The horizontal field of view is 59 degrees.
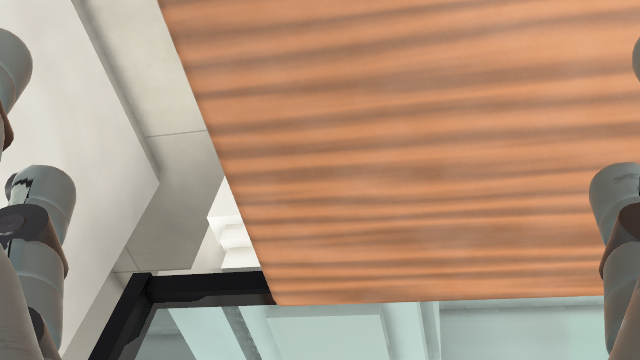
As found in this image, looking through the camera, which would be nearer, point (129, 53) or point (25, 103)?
point (25, 103)

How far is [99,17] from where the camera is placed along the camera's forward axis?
1288 mm

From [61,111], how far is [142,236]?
654 mm

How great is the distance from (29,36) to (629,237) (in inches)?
46.73

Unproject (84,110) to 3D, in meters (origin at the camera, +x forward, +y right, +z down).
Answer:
(1.230, -0.514, -0.152)

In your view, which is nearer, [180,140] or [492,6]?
[492,6]

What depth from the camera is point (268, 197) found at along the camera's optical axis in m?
0.431

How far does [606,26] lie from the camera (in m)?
0.317

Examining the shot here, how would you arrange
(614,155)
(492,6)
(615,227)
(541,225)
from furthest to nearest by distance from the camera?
(541,225) → (614,155) → (492,6) → (615,227)

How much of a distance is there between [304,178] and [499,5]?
0.178m

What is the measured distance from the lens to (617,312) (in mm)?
106

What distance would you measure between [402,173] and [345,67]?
9.1 cm

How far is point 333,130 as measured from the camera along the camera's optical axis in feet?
1.264

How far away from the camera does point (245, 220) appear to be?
1.482 ft

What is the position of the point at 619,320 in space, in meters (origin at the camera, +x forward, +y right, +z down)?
(0.104, 0.055, 0.026)

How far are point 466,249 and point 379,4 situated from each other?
207mm

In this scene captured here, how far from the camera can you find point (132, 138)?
140.5cm

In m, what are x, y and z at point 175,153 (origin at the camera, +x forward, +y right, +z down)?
(1.508, -0.387, -0.071)

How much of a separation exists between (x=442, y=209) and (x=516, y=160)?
0.065 meters

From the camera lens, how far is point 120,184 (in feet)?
4.390

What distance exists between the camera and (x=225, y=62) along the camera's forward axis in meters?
0.364

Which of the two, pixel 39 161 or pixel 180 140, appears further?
pixel 180 140

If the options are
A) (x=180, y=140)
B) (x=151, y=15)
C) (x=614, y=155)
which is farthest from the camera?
(x=180, y=140)
